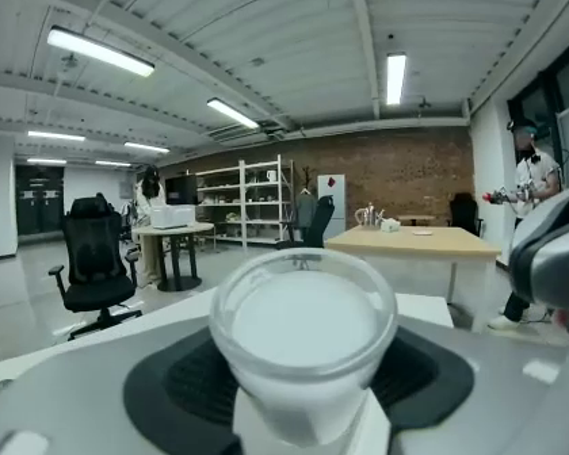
In the real scene, the spot at (378, 90) and the spot at (258, 192) are separated by 2.9 m, point to point.
Of the spot at (458, 217) and the spot at (228, 220), the one farther from the camera is the spot at (228, 220).
The spot at (258, 192) has a depth from the camera of 4.1 m.
The distance between the lens and the spot at (423, 83) is 2.0 m.
Of the spot at (378, 90) and the spot at (378, 187), the shallower in depth is the spot at (378, 90).
The camera sees the spot at (386, 136) at a depth of 3.2 m.
As the crow flies, the spot at (386, 136) to the spot at (458, 217) is 1.9 m.
The direct distance between the spot at (228, 220) and the spot at (423, 83) works out to 4.0 m.
